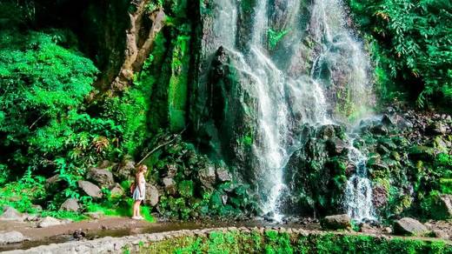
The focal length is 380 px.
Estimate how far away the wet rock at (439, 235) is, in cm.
682.0
